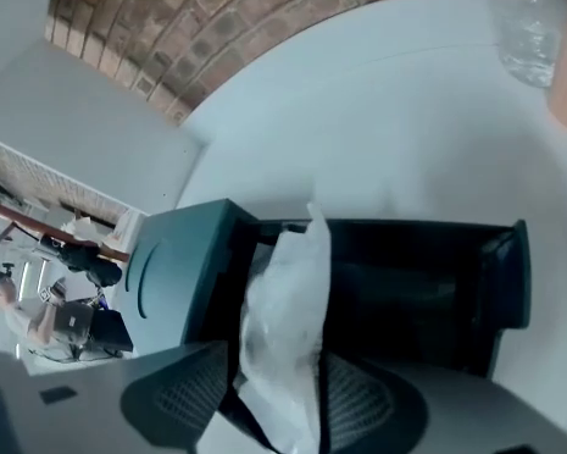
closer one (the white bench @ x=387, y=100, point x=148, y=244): The white bench @ x=387, y=100.
